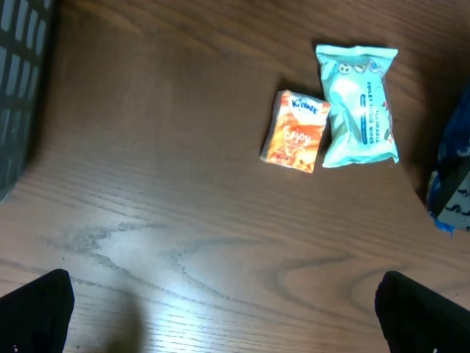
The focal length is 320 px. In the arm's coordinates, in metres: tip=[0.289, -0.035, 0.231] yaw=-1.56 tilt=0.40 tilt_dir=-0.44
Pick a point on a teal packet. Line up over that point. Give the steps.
Teal packet: pixel (354, 66)
Spot straight below the gripper: (179, 185)
Offset right in the picture ≈ 0.167 m
Offset up in the picture ≈ 0.118 m
Picture right, in the arm's axes = (cos(yaw), sin(yaw)) = (cos(-1.56), sin(-1.56)) = (0.011, -1.000)
Picture up, in the arm's axes = (-sin(yaw), cos(yaw)) = (1.000, 0.011)
Move = offset right · picture right + offset up · picture up = 0.167 · (0.011, -1.000) + 0.118 · (1.000, 0.011) = (0.120, -0.166) m
New position = tip + move = (0.289, -0.035) + (0.120, -0.166) = (0.409, -0.201) m
Distance to move = √(0.120² + (-0.166)²) = 0.205 m
Lined up before the move (within 0.02 m)? 0.205 ≥ 0.02, so no
